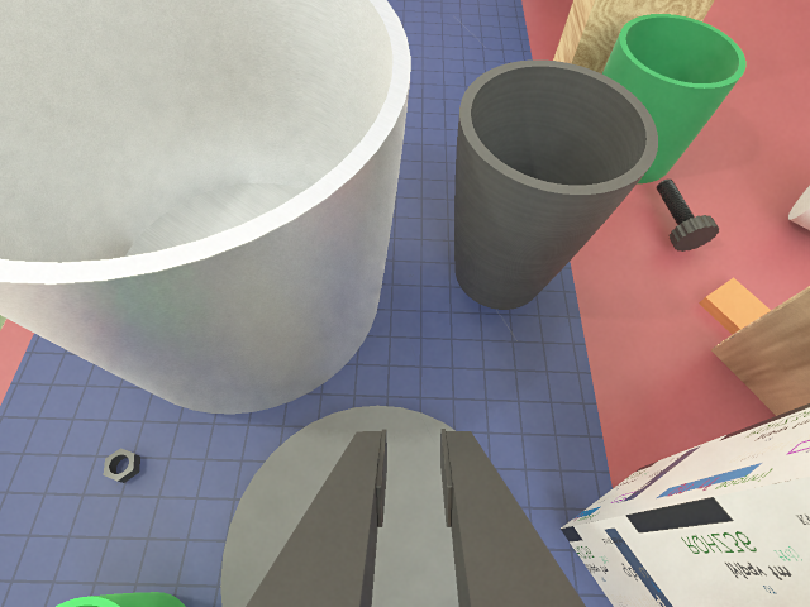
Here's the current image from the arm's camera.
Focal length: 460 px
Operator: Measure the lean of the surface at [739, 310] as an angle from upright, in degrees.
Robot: 90
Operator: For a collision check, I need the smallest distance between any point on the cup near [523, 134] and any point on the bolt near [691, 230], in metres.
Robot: 0.061
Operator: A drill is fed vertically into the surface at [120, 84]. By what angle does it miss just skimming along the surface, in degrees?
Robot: 4
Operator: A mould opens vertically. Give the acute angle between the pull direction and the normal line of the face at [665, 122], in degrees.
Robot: 89
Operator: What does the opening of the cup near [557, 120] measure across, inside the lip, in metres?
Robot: 0.053
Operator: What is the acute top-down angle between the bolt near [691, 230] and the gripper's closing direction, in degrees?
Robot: 80
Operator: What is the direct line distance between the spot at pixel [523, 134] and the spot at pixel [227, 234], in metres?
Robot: 0.128
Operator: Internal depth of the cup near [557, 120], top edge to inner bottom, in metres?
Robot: 0.080
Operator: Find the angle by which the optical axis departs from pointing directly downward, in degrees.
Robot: 30
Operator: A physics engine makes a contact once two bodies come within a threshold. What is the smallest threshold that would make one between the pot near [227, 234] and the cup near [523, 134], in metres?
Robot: 0.018
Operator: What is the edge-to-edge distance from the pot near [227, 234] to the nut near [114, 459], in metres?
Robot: 0.020
